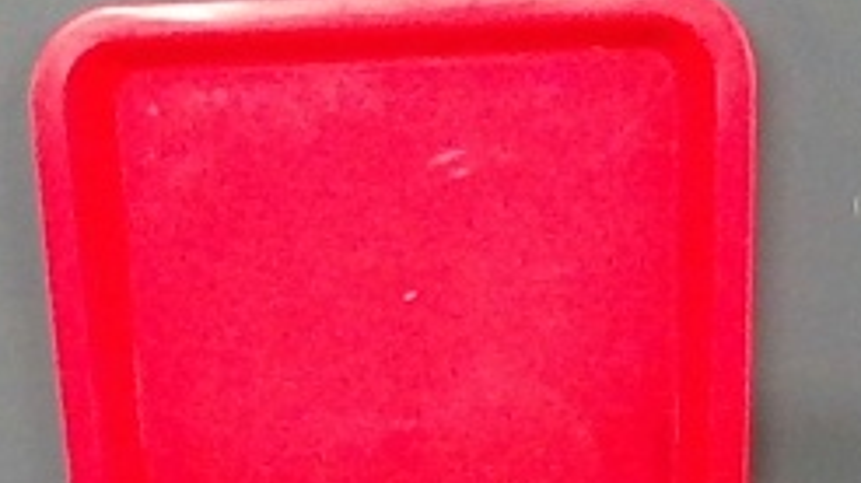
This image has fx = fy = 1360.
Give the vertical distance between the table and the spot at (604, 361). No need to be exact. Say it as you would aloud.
zero millimetres

